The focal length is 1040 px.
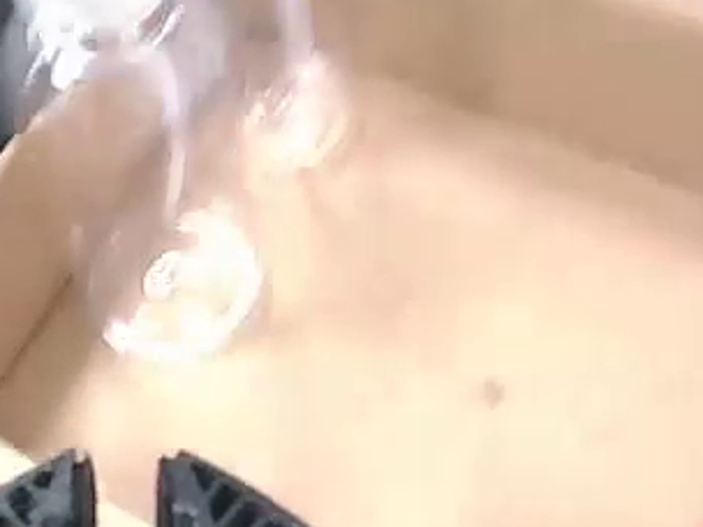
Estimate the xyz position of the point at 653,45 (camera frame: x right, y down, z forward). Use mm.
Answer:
(60, -43, 223)

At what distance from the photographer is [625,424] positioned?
227mm

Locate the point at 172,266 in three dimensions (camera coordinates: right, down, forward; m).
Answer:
(-0.042, 0.001, 0.240)

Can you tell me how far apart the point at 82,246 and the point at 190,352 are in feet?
0.117

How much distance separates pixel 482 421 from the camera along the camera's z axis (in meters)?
0.227

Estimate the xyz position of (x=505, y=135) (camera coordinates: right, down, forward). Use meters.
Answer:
(0.036, -0.030, 0.260)

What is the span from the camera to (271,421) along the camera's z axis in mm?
224

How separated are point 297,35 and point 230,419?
9.4cm

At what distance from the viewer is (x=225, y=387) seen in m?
0.228

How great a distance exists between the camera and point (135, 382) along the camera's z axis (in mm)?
227

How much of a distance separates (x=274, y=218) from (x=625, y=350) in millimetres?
84

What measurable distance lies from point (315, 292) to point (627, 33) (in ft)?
0.274

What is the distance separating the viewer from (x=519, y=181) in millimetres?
254

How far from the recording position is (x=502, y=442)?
0.736 ft

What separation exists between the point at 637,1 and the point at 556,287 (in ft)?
0.205

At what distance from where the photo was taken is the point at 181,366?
229 mm

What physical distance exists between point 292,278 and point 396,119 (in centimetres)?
5.0

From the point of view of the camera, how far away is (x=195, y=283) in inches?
9.40
